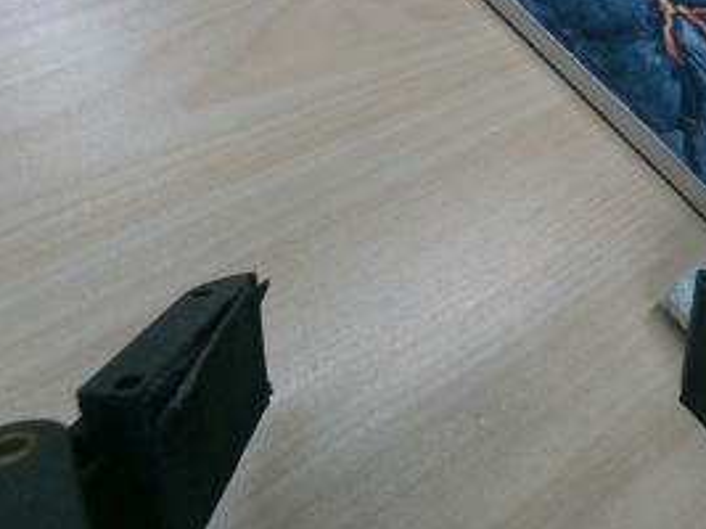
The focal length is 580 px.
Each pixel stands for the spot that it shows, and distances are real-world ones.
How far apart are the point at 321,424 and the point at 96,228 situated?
73mm

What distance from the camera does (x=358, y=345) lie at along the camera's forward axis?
0.13 meters

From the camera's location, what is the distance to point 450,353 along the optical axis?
0.13 m

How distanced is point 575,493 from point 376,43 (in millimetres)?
140

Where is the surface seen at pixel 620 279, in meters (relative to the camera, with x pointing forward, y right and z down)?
(0.141, 0.069, 0.004)

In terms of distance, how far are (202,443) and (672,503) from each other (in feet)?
0.33

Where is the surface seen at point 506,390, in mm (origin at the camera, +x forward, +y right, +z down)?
(127, 35, 29)

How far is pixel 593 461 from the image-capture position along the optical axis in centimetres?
11.9

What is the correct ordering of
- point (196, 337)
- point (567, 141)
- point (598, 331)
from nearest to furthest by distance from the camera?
point (196, 337), point (598, 331), point (567, 141)

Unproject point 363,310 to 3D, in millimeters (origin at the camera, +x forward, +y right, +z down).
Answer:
(136, 3, 11)

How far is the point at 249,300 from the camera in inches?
3.40

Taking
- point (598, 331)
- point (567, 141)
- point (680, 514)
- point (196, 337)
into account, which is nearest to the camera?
point (196, 337)

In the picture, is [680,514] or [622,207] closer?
[680,514]

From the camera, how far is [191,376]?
7.0 centimetres

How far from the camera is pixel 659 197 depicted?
154 millimetres

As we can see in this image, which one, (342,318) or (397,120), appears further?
(397,120)

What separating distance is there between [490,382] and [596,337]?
30 millimetres

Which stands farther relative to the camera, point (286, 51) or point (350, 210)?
point (286, 51)

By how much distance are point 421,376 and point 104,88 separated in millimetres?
119

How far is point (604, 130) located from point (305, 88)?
90 mm

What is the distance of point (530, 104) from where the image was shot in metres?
0.17

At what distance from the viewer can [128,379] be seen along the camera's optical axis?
0.07 m

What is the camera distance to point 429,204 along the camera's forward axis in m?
0.15
